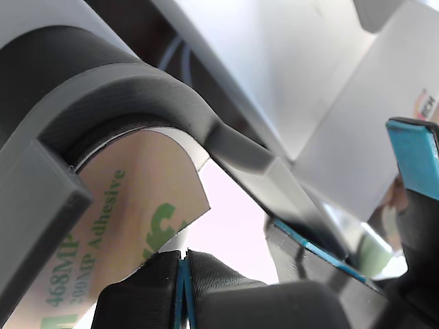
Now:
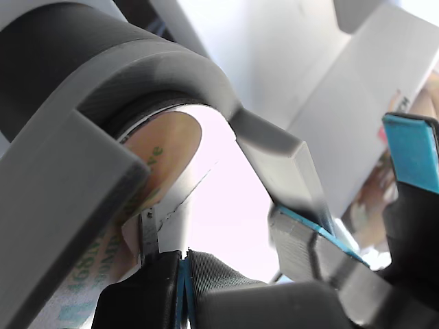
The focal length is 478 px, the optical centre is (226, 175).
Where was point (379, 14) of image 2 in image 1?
[404, 11]
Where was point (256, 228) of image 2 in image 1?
[252, 240]
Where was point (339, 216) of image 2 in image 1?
[366, 220]
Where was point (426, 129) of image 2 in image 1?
[427, 135]
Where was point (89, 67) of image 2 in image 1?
[52, 97]
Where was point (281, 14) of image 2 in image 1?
[297, 16]
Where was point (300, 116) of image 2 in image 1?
[327, 119]
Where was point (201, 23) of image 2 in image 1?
[211, 31]
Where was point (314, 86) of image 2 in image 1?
[340, 87]
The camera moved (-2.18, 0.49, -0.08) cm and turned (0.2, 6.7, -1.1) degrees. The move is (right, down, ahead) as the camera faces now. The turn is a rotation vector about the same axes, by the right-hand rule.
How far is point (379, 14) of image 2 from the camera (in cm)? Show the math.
In image 1: (404, 11)
Lens distortion: too large to triangulate
Depth by eye ≈ 37.2 cm
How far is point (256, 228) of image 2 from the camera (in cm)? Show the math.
In image 1: (252, 240)
Lens distortion: small
Corrected for the turn = (252, 240) rotated by (-0.2, -6.7, 1.1) degrees = (195, 242)
Disparity in x = 195 − 256 = -61 px
Pixels from centre = 195 − 226 = -31 px
Depth = (focal length × move right − pixels from centre × move ahead) / disparity = (478 × (-2.18) − (-31) × (-0.08)) / (-61) = (-1042.04 − 2.48) / (-61) = -1044.52 / (-61) = 17.1 cm
